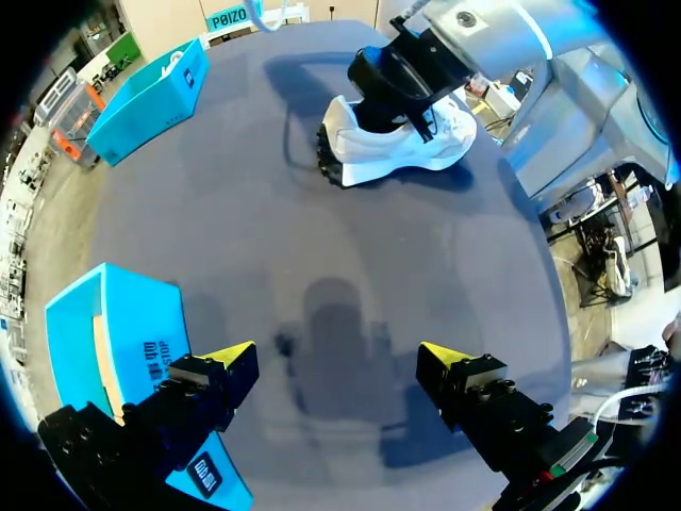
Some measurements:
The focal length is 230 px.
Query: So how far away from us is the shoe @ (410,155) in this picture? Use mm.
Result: Its depth is about 282 millimeters.
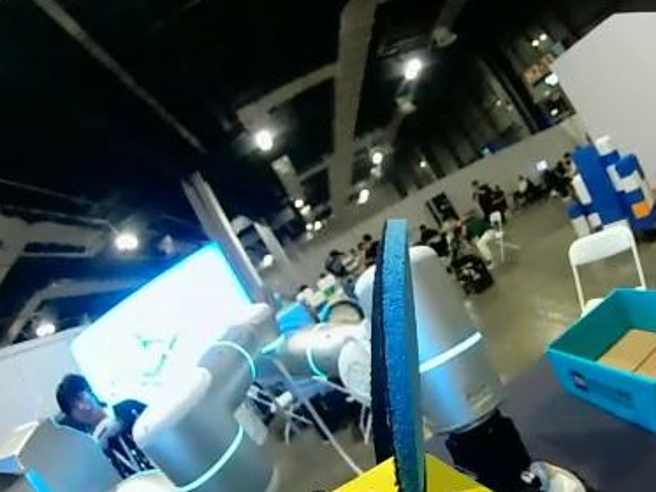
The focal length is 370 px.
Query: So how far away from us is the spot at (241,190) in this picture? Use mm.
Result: Its depth is about 6953 millimeters.
